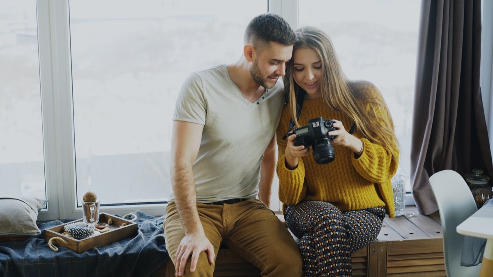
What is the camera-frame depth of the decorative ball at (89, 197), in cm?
196.4
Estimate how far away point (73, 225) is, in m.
1.951
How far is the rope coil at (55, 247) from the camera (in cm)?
185.8
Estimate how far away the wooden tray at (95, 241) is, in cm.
193.4
